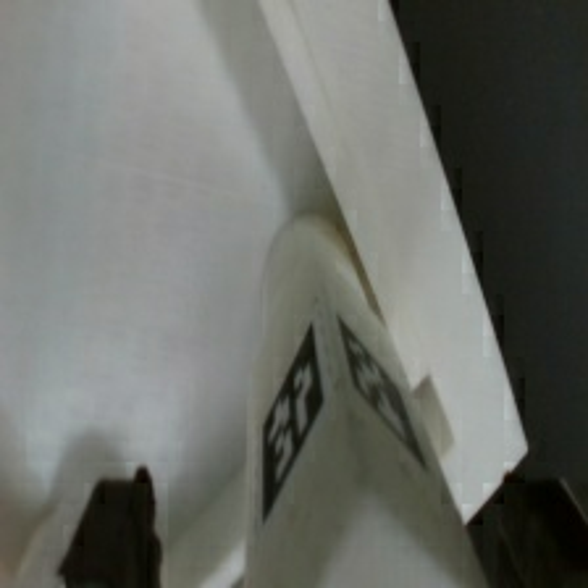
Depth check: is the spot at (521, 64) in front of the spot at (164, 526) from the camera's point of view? Yes.
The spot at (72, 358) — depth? In camera coordinates, the spot at (72, 358) has a depth of 15.4 cm.
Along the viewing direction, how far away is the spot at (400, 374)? The estimated depth of the spot at (400, 374) from the camera is 11.2 cm.
